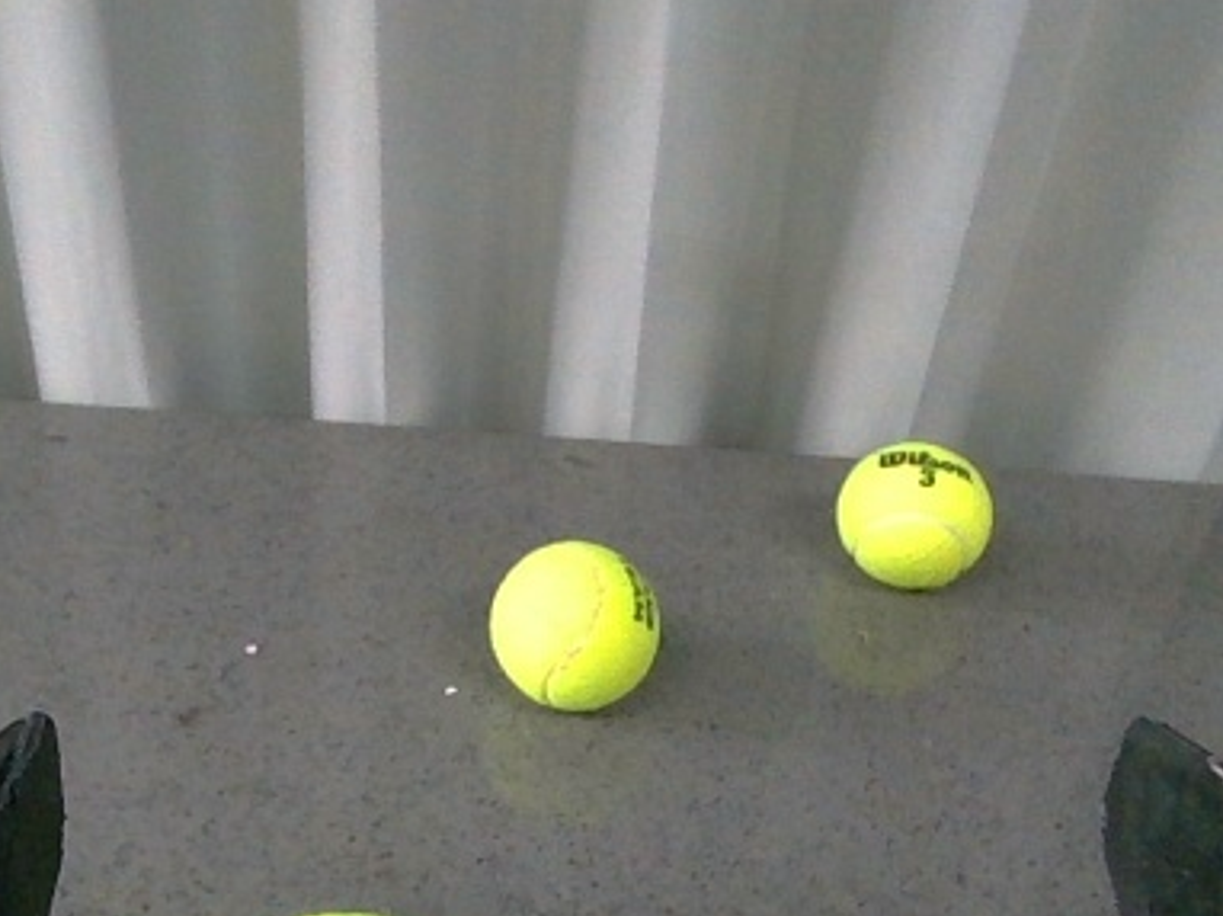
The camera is 33.5 cm above the table.
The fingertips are 26.5 cm off the table.
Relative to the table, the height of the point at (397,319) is 6.8 cm.
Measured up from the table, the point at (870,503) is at 4.5 cm.
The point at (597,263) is 10.6 cm above the table.
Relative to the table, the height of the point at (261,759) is 0.0 cm.
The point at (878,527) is 3.8 cm above the table.
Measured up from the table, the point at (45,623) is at 0.0 cm.
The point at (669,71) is 20.7 cm above the table.
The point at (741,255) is 11.2 cm above the table.
